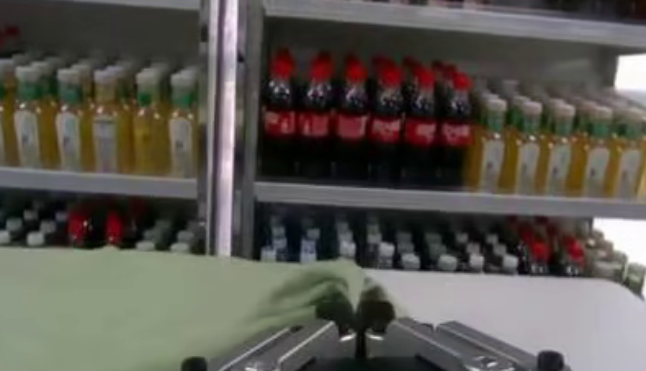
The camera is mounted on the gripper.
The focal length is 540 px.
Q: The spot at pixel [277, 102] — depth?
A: Close to 106cm.
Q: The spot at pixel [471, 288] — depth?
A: Close to 54cm.
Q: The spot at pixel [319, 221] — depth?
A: Close to 131cm.
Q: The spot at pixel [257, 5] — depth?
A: Close to 97cm.
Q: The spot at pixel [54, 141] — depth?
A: Close to 108cm.
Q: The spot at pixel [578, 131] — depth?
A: Close to 112cm.
